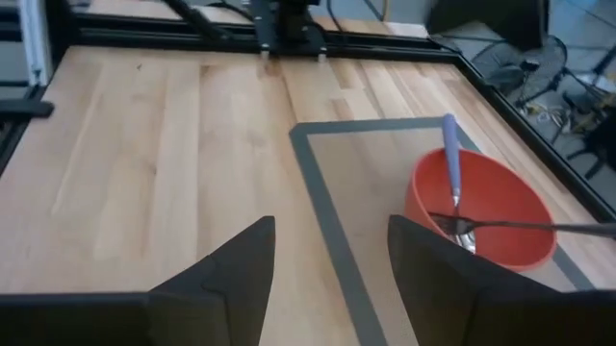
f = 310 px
tool tip to the bowl at 481,216, distance please
a. 65.7 centimetres
b. 33.4 centimetres
b
tool tip to the blue-handled utensil at 449,158, distance please
a. 15.1 centimetres
b. 28.1 centimetres
b
